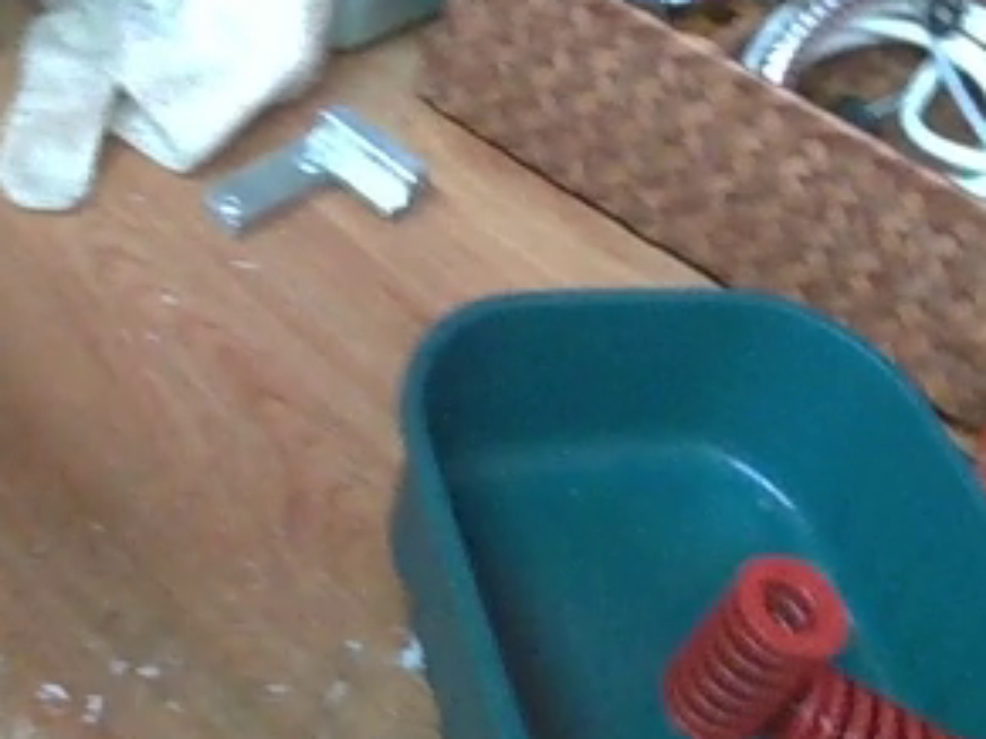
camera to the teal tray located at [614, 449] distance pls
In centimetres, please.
around 42.2 centimetres
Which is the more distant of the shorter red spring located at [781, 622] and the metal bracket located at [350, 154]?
the metal bracket
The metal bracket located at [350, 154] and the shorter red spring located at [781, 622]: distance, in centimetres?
around 22.8 centimetres
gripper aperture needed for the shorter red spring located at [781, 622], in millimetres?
around 29 millimetres
